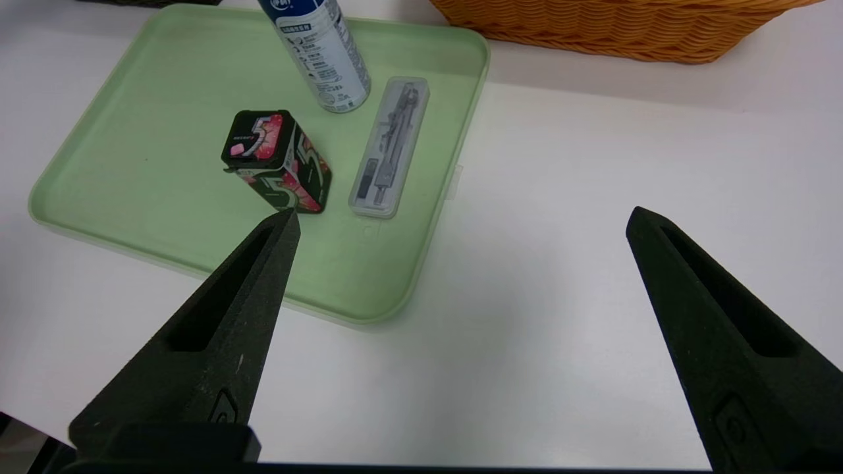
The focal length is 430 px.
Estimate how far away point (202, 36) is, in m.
0.448
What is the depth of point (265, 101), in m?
0.396
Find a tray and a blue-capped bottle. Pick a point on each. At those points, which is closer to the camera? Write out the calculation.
Tray: pixel (135, 191), depth ≈ 38.3 cm
Blue-capped bottle: pixel (308, 20), depth ≈ 28.4 cm
Depths: 28.4 < 38.3
Answer: blue-capped bottle
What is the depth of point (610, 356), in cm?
26.3
